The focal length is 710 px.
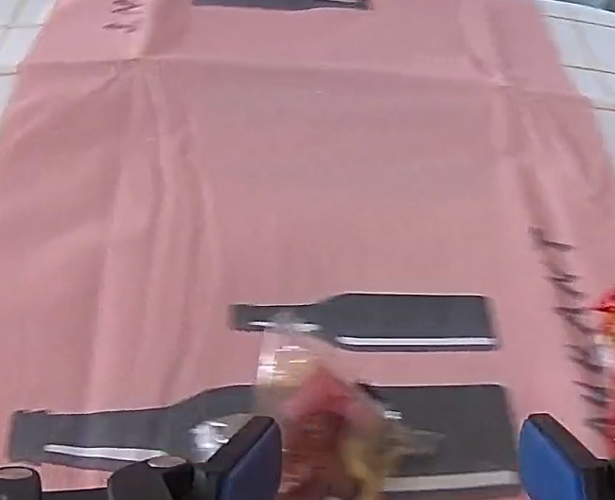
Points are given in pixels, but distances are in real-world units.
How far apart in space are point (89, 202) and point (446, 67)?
0.199 metres

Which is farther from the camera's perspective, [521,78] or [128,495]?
[521,78]

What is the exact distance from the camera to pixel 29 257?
10.41 inches

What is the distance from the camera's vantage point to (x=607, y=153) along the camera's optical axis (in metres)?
0.340

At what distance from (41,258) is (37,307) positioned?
0.022 meters

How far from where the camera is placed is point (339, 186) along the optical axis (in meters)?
0.304

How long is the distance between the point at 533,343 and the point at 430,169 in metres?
0.095

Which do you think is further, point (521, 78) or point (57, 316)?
point (521, 78)

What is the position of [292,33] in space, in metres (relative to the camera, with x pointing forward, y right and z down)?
(0.368, -0.010, -0.116)

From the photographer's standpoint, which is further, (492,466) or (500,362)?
(500,362)

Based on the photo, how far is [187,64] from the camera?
34.2 centimetres

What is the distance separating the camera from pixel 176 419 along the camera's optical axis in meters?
0.231

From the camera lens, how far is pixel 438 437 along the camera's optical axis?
0.237m

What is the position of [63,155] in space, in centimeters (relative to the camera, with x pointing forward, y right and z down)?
(29.8, -10.8, -4.1)

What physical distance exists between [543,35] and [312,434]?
0.307 meters

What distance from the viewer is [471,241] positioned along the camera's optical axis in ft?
0.961

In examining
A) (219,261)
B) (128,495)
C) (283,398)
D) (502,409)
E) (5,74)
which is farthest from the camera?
(5,74)

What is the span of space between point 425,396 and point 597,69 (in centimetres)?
25.2

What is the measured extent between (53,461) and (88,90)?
0.181m

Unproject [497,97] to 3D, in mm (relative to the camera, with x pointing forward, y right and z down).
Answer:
(353, 98, -80)

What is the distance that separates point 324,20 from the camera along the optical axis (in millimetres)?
378

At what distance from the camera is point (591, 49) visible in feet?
1.315

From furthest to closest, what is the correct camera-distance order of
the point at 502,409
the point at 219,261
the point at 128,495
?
1. the point at 219,261
2. the point at 502,409
3. the point at 128,495
